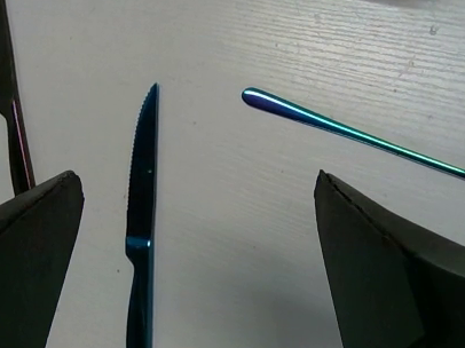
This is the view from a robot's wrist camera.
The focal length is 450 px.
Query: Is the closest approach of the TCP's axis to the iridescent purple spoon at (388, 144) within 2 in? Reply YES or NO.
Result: NO.
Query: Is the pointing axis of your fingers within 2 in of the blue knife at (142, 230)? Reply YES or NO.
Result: NO.
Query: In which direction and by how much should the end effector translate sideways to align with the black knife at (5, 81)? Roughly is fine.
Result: Left: 6 in.
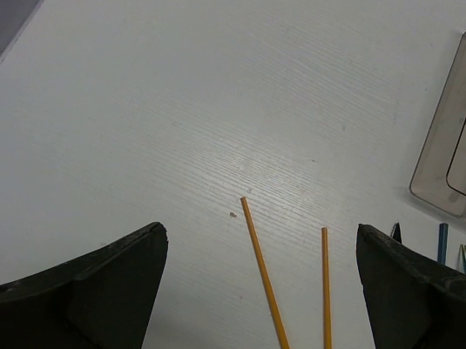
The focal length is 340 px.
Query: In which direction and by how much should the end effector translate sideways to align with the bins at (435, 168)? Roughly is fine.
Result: Right: 8 in.
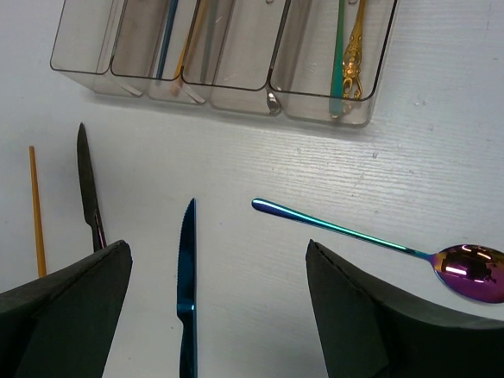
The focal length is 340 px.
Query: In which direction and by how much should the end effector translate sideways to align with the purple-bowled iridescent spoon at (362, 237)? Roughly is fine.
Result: Right: 5 in.
